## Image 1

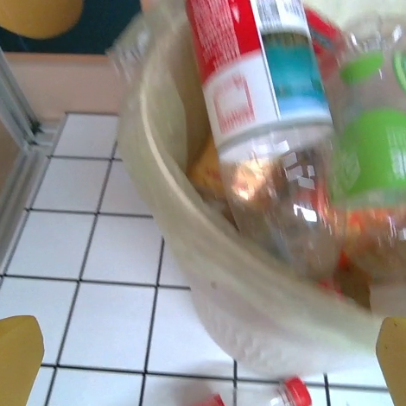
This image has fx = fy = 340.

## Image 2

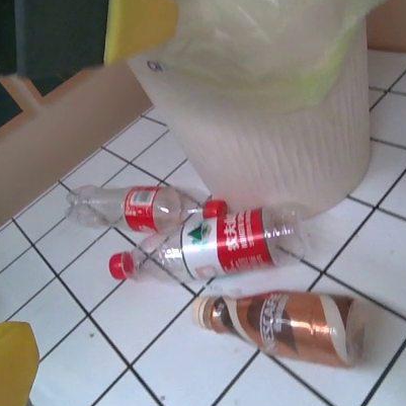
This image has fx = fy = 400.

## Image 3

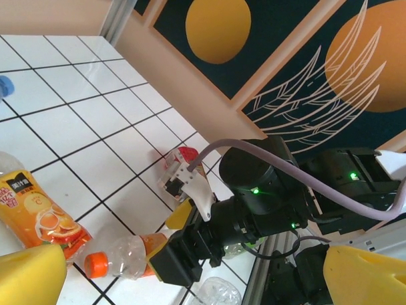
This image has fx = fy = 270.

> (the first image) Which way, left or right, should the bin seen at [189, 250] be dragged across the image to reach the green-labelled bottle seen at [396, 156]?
right
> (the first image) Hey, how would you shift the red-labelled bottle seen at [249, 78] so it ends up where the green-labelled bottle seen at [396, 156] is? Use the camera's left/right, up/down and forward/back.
right: 7.2 cm, down: 3.6 cm and forward: 0.3 cm
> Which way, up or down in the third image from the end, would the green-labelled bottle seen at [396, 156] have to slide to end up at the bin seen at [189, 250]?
down
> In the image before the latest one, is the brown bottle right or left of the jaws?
right
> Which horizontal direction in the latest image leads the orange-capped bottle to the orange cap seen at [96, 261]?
right
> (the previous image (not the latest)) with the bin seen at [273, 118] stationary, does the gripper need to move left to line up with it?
nope
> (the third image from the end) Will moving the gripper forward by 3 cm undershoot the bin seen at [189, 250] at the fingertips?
yep
